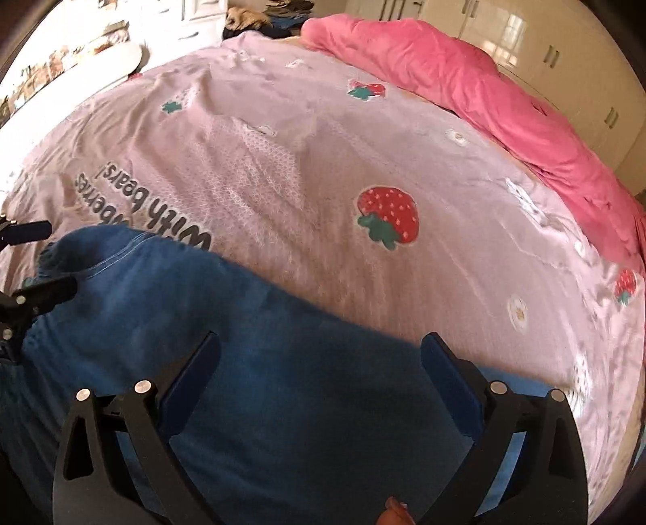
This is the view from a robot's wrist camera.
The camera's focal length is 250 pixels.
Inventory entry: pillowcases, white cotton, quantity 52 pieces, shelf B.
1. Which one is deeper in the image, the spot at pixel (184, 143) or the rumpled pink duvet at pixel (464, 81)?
rumpled pink duvet at pixel (464, 81)
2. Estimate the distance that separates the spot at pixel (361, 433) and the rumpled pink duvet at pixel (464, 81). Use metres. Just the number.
0.593
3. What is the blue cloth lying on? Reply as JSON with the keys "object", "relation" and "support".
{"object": "blue cloth", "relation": "on", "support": "bed"}
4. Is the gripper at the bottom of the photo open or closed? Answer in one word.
Open
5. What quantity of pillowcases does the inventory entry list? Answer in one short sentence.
The entry lists 52 pieces.
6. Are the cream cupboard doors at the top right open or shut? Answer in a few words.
They are shut.
